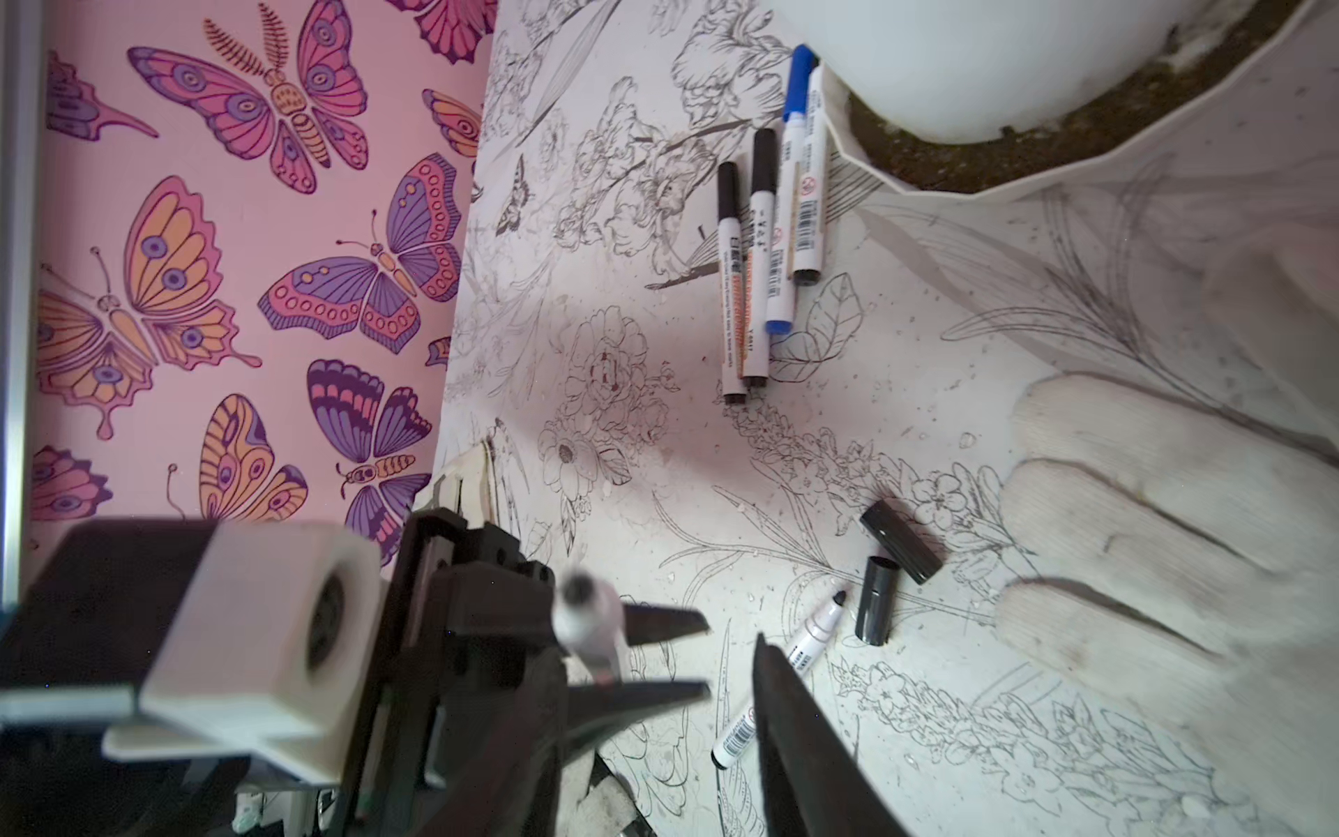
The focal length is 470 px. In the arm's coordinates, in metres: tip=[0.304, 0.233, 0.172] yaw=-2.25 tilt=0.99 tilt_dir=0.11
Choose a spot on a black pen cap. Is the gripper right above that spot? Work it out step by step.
Black pen cap: pixel (881, 521)
Spot straight below the gripper: (919, 578)
Offset right in the picture: about -0.013 m
Offset up in the picture: about 0.021 m
Picture right, in the arm's axes = (cos(yaw), sin(yaw)) = (cos(-2.25), sin(-2.25)) = (-0.628, -0.778)
Picture up, in the arm's axes = (-sin(yaw), cos(yaw)) = (0.778, -0.628)
Move = offset right * picture right + offset up * picture up = -0.013 * (-0.628, -0.778) + 0.021 * (0.778, -0.628) = (0.025, -0.003) m
Goal = tip + move = (0.304, 0.233) + (0.025, -0.003) = (0.329, 0.230) m
Length of the move = sqrt(0.025^2 + (-0.003)^2) = 0.025 m
Lined up (within 0.02 m)? 0.025 >= 0.02, so no
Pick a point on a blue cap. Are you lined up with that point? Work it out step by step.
Blue cap: pixel (797, 102)
Spot straight below the gripper: (919, 578)
Offset right in the picture: about -0.036 m
Offset up in the picture: about 0.224 m
Picture right, in the arm's axes = (cos(yaw), sin(yaw)) = (cos(-2.25), sin(-2.25)) = (-0.628, -0.778)
Picture up, in the arm's axes = (-sin(yaw), cos(yaw)) = (0.778, -0.628)
Move = offset right * picture right + offset up * picture up = -0.036 * (-0.628, -0.778) + 0.224 * (0.778, -0.628) = (0.197, -0.113) m
Goal = tip + move = (0.304, 0.233) + (0.197, -0.113) = (0.501, 0.120) m
Length of the move = sqrt(0.197^2 + (-0.113)^2) = 0.227 m
Lined up (within 0.02 m)? 0.227 >= 0.02, so no
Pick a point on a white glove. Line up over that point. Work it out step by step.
White glove: pixel (1160, 507)
Spot straight below the gripper: (919, 578)
Offset right in the picture: about 0.073 m
Offset up in the picture: about 0.028 m
Picture right, in the arm's axes = (cos(yaw), sin(yaw)) = (cos(-2.25), sin(-2.25)) = (-0.628, -0.778)
Picture up, in the arm's axes = (-sin(yaw), cos(yaw)) = (0.778, -0.628)
Move = offset right * picture right + offset up * picture up = 0.073 * (-0.628, -0.778) + 0.028 * (0.778, -0.628) = (-0.024, -0.074) m
Goal = tip + move = (0.304, 0.233) + (-0.024, -0.074) = (0.280, 0.159) m
Length of the move = sqrt((-0.024)^2 + (-0.074)^2) = 0.078 m
Lined up before the move (within 0.02 m)? 0.078 >= 0.02, so no
